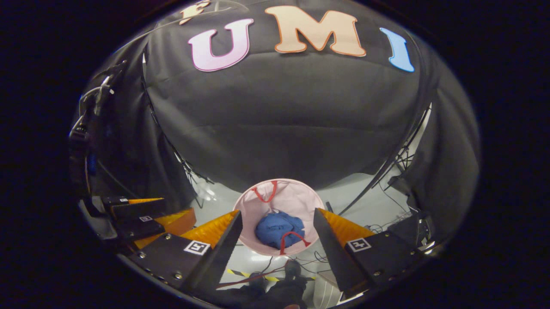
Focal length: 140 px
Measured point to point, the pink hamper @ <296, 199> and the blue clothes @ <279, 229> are 21 centimeters apart.
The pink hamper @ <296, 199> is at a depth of 65 centimeters.
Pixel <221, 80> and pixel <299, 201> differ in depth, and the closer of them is pixel <221, 80>.
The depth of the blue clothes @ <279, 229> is 63 centimeters.
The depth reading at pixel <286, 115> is 50 centimeters.
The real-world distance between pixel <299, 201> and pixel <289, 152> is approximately 28 centimeters.
